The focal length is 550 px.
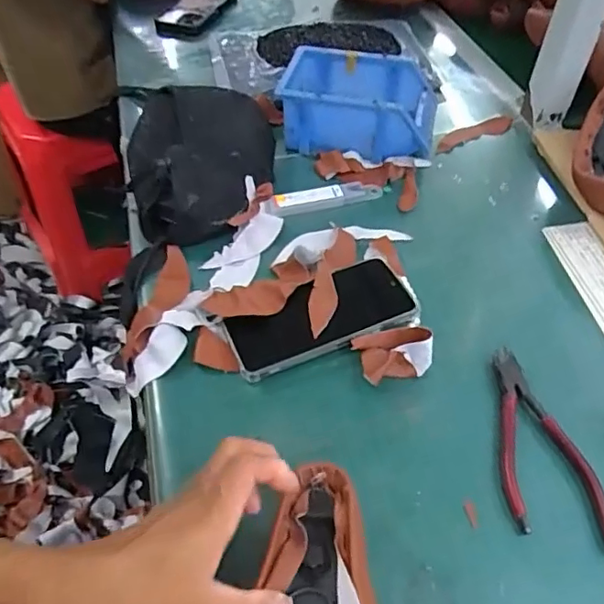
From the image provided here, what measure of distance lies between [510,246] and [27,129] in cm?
108.7

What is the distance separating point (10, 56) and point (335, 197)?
0.835 meters

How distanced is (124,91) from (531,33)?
58.1cm

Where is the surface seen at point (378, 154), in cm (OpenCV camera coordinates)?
(9.1, -17.1, 64.6)

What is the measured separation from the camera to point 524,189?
629 mm

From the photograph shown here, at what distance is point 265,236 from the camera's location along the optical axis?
55.7cm

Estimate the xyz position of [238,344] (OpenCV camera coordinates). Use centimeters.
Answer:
(-5.4, 3.7, 47.9)

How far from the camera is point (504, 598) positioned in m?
0.353

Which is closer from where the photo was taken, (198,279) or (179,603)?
(179,603)

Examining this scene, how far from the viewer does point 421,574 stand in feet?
1.184

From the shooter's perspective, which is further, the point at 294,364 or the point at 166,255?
the point at 166,255

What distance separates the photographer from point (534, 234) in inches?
22.97

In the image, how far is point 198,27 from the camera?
92.5cm

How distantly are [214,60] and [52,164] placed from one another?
622 mm

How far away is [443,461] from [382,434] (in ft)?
0.160

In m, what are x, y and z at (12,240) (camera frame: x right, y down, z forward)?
(-0.839, -0.177, 1.619)

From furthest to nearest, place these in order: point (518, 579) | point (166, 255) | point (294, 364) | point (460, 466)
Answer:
1. point (166, 255)
2. point (294, 364)
3. point (460, 466)
4. point (518, 579)

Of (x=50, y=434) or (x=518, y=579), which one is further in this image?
(x=50, y=434)

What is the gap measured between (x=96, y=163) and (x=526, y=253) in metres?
1.040

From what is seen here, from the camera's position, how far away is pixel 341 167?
64.0cm

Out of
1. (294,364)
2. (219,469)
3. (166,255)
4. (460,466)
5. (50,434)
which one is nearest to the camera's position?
(219,469)

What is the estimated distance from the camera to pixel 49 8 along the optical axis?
98.5 centimetres

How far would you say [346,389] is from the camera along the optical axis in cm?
44.7
